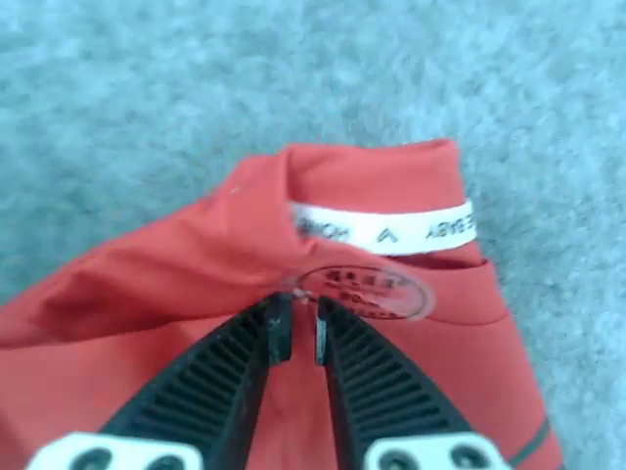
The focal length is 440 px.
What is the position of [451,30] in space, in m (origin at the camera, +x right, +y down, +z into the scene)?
(0.038, -0.060, 0.129)

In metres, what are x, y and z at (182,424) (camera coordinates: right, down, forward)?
(-0.026, 0.035, 0.081)

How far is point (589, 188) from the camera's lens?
0.143 meters

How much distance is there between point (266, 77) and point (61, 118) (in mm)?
55

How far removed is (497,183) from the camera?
138 mm

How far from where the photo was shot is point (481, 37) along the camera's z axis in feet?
0.431

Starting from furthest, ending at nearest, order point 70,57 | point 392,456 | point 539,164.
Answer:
point 539,164, point 70,57, point 392,456

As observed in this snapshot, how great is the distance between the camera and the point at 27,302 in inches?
4.50

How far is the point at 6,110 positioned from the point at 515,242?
0.151 m

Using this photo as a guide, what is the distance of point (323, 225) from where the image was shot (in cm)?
12.0

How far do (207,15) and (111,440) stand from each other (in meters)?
0.103

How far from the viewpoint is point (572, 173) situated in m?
0.142

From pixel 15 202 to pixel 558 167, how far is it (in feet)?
0.521

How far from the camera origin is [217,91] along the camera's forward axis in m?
0.122

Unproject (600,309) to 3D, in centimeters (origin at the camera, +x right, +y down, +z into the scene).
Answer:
(9.4, 2.5, 15.0)

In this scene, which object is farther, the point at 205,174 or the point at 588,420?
the point at 588,420

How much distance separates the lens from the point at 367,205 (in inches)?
4.71

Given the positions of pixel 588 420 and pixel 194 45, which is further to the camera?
pixel 588 420

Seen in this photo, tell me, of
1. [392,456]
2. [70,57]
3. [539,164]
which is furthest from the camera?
[539,164]

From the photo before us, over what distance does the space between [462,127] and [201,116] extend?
0.077m

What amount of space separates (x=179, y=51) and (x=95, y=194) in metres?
0.045

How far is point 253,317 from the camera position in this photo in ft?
0.389

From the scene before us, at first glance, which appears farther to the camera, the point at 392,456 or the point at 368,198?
the point at 368,198
